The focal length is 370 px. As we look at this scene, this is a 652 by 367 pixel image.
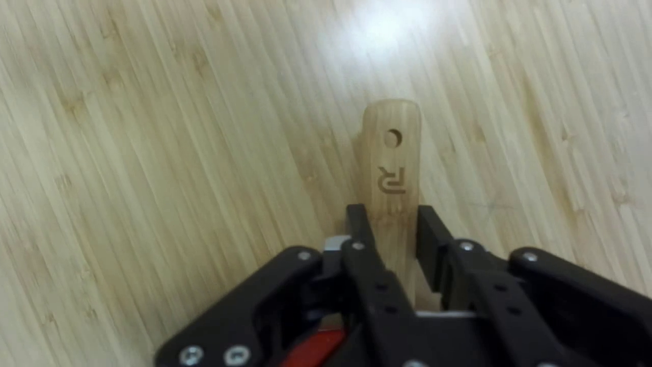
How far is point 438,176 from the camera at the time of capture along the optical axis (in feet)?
0.638

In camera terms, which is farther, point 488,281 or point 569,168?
point 569,168

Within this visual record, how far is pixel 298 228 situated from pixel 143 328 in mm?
103

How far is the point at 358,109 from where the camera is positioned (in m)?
0.194

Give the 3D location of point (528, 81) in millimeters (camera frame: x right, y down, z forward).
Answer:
(102, -52, 189)

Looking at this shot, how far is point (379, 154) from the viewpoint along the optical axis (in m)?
0.164

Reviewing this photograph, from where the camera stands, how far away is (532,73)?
0.188m

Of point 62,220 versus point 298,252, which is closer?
point 298,252

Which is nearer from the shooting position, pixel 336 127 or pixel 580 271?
pixel 580 271

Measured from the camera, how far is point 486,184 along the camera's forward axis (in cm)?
19.3

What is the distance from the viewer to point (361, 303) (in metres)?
0.093

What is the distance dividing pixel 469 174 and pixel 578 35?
86 millimetres

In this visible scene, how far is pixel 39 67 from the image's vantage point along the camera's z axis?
199mm

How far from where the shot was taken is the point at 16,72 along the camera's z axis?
0.199 metres

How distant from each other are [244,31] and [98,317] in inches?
6.90

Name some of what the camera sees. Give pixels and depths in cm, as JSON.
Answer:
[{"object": "handle", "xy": [392, 163], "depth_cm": 16.4}]

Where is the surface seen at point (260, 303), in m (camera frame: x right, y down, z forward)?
(-0.017, 0.030, 0.096)
